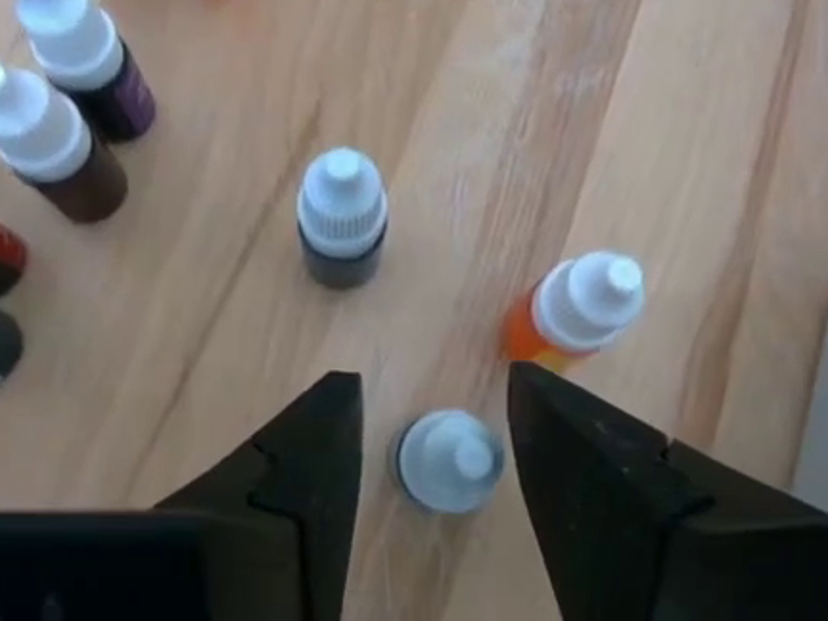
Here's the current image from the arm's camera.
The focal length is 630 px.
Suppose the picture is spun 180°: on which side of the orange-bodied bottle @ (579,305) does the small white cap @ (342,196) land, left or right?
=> Right.
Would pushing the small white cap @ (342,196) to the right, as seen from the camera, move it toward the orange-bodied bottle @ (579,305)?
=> Yes.
